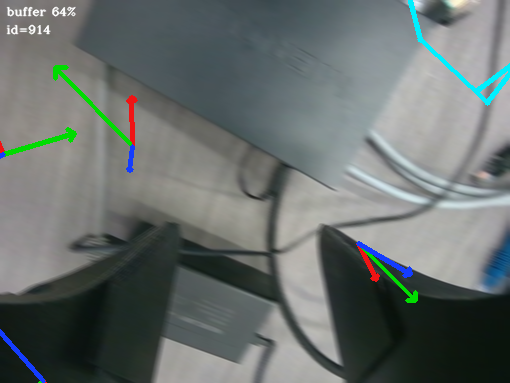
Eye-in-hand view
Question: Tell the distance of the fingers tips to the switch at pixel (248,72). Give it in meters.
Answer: 0.084 m

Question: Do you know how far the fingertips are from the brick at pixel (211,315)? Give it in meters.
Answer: 0.089 m

